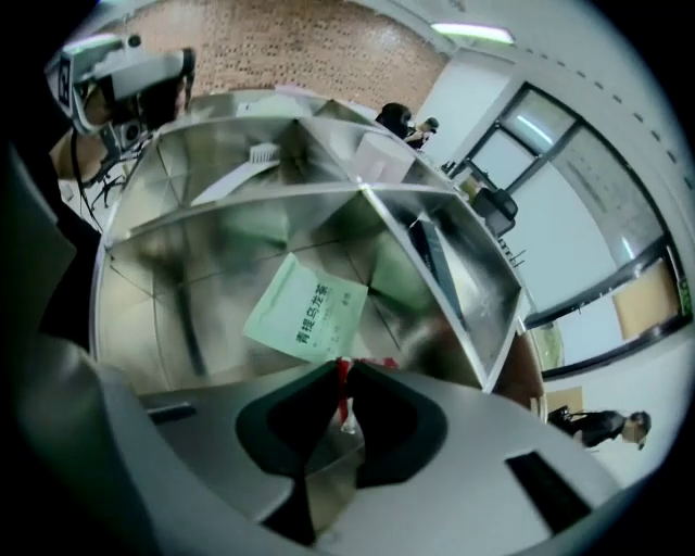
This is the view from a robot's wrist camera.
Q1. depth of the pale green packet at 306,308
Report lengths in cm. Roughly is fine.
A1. 14

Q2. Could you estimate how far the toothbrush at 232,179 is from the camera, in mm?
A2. 167

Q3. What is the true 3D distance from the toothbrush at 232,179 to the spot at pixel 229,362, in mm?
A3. 209

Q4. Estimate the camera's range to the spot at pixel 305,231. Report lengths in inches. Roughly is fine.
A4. 6

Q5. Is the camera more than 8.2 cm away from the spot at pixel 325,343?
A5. Yep

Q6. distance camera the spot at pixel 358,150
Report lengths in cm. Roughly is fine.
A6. 19

